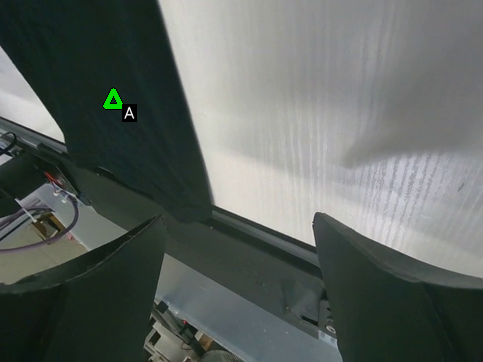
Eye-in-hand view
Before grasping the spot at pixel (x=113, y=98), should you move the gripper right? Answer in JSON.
{"estimate": false}
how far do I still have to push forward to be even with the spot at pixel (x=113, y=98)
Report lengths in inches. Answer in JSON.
{"estimate_in": 4.3}
